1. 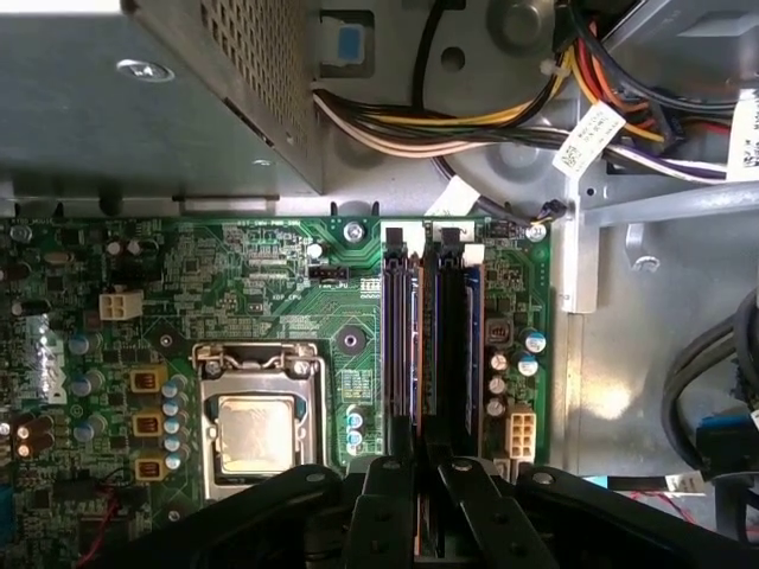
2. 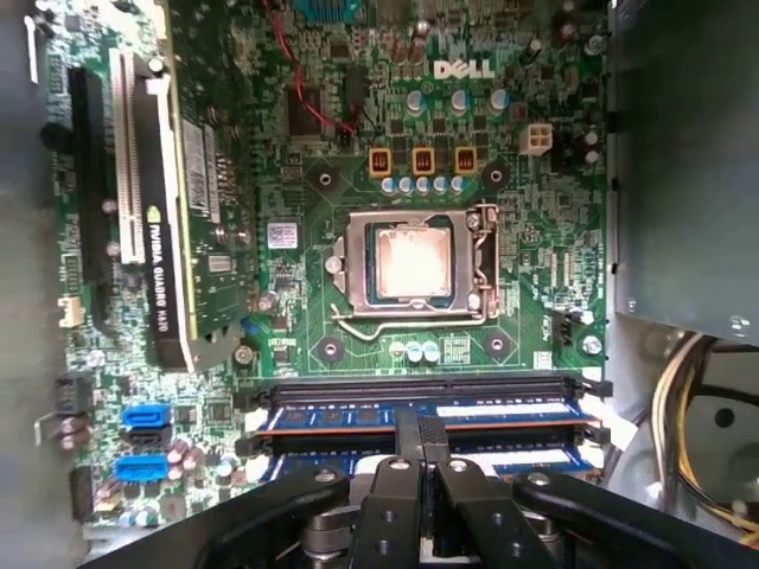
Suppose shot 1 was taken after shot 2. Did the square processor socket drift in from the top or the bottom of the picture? the top
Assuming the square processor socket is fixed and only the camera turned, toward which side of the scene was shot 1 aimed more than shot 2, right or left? right
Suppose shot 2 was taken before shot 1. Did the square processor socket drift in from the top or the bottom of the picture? the top
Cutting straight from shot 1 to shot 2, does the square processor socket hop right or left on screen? right
